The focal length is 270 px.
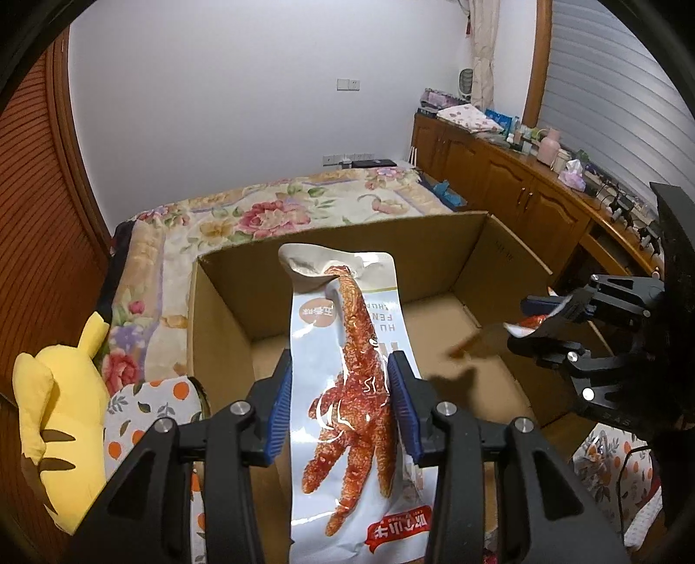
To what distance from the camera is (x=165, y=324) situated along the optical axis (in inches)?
21.65

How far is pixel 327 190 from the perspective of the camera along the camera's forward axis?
110.3cm

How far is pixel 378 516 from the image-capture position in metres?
0.080

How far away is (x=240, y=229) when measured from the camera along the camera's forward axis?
2.926 feet

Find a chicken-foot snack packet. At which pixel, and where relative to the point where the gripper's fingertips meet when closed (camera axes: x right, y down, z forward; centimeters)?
(352, 382), offset (0.3, 0.6, -2.1)

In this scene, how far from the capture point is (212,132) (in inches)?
54.22

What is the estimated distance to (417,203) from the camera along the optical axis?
3.535 feet

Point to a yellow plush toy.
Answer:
(52, 412)

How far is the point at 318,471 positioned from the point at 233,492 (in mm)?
54

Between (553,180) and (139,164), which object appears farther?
(139,164)

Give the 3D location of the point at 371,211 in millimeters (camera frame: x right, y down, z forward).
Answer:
(101, -301, 1014)

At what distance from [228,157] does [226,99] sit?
0.423 metres

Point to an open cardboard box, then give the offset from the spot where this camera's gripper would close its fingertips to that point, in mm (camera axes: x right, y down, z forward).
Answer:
[226, 313], offset (-106, -12, 91)

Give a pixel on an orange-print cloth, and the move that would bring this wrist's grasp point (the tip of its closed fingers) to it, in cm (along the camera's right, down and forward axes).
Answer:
(143, 408), offset (-21.6, 9.4, 7.2)

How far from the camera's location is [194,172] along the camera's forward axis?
4.960 ft

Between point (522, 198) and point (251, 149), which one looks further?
point (251, 149)

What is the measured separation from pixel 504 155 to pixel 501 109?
0.628m

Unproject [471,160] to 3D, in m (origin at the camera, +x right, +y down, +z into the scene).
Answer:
(0.804, -0.818, 1.432)

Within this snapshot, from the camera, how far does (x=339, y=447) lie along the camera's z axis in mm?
94

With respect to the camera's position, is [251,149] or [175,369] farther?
[251,149]

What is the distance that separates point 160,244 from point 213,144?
43.40 inches

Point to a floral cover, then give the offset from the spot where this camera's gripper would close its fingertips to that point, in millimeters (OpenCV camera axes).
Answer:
(282,204), offset (-251, -369, 883)
